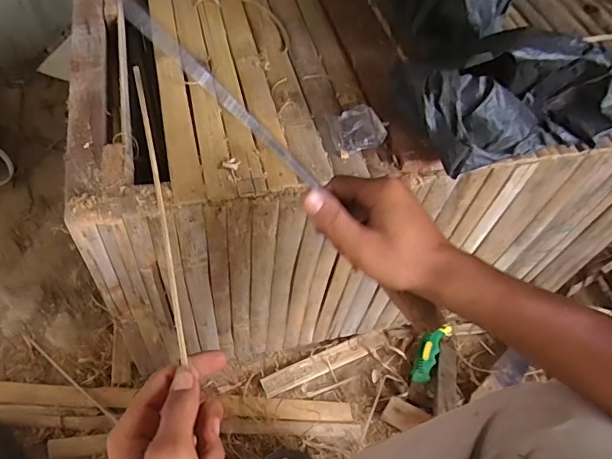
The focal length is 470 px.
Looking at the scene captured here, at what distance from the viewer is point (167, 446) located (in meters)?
0.233

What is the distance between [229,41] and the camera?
0.635m

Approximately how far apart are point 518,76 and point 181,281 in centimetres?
41.9

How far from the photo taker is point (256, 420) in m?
0.753

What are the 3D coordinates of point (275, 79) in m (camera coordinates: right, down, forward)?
(-0.043, -0.182, 0.605)

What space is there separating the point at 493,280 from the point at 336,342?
20.11 inches

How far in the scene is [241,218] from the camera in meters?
0.506

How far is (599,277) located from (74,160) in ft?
3.266

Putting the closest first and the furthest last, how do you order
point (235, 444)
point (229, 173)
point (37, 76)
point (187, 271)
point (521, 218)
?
point (229, 173), point (187, 271), point (521, 218), point (235, 444), point (37, 76)

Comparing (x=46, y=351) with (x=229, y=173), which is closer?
(x=229, y=173)

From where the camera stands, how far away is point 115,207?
46.4cm

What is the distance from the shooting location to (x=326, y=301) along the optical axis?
28.53 inches

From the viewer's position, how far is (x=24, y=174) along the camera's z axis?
3.185 feet

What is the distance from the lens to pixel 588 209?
2.266 ft

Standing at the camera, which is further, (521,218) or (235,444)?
(235,444)

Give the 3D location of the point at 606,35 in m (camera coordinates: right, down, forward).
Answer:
(0.396, -0.255, 0.725)

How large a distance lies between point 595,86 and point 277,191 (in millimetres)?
330

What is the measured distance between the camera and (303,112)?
1.874 feet

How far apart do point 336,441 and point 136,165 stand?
21.15 inches

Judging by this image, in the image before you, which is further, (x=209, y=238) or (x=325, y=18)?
(x=325, y=18)

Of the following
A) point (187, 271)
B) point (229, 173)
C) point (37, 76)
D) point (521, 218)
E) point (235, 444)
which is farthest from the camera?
point (37, 76)

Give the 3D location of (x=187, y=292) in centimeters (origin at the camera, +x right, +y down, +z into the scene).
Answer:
(-15.7, 8.4, 59.4)

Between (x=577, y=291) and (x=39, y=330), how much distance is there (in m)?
1.032
